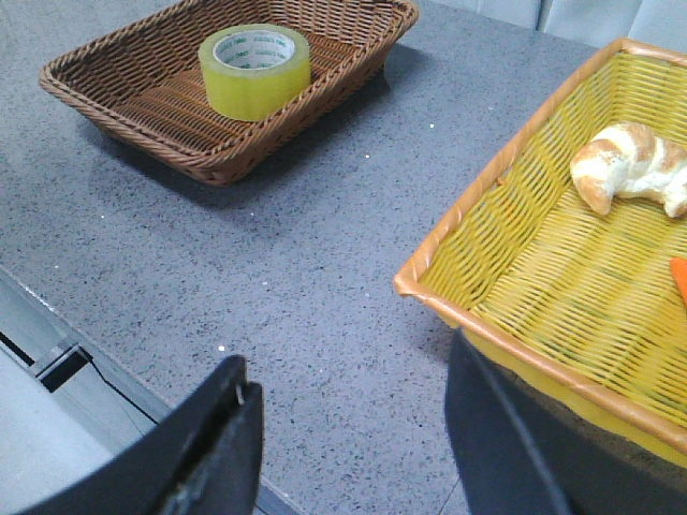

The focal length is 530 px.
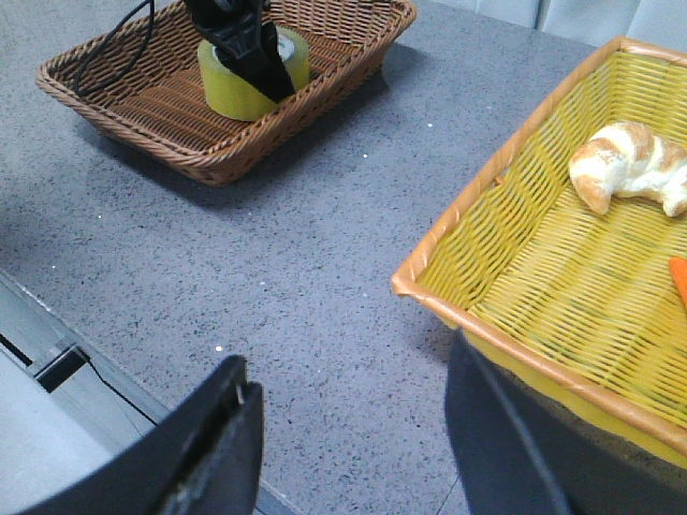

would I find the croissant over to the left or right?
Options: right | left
right
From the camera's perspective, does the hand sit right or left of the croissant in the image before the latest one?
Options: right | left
left
